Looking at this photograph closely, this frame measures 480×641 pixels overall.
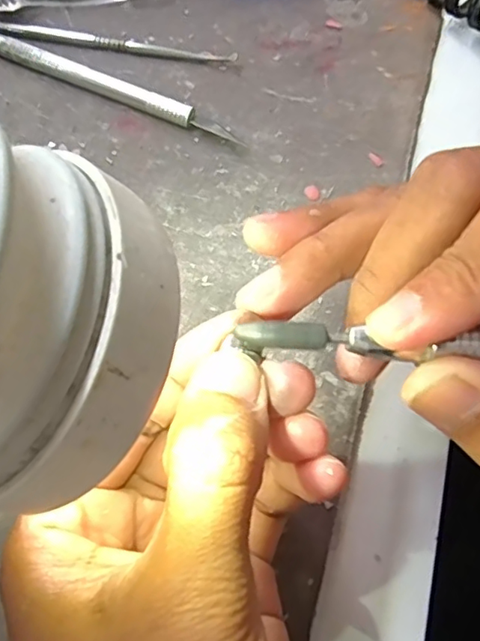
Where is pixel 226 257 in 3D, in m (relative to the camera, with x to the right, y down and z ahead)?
(-0.006, -0.023, 0.205)

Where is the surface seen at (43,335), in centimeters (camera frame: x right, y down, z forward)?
(-2.5, 0.2, 6.9)

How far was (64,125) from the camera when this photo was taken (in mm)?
222

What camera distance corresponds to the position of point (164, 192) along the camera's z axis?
213 mm

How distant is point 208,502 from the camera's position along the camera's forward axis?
100mm

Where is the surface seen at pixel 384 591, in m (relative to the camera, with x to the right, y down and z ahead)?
(0.044, 0.084, 0.170)

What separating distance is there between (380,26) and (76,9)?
133mm

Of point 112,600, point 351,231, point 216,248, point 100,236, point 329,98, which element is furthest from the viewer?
point 329,98

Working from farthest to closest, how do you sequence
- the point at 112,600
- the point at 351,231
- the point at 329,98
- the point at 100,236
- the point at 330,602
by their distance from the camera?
the point at 329,98, the point at 330,602, the point at 351,231, the point at 112,600, the point at 100,236

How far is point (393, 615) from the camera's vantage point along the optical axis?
16.8 centimetres

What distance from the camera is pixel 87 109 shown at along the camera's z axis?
226 mm

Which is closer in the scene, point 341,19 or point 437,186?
point 437,186

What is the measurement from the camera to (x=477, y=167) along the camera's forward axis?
122 millimetres

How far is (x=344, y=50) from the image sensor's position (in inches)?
9.60

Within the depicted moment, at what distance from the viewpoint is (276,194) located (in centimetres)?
21.6

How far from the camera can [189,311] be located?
196mm

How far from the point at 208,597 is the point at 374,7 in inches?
9.99

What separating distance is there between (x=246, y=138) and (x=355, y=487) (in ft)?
0.458

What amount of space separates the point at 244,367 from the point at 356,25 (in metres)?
0.195

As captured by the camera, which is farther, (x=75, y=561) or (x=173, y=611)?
(x=75, y=561)

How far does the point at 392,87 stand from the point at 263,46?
57mm

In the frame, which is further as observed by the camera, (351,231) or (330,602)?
(330,602)

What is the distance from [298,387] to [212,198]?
11.3 cm
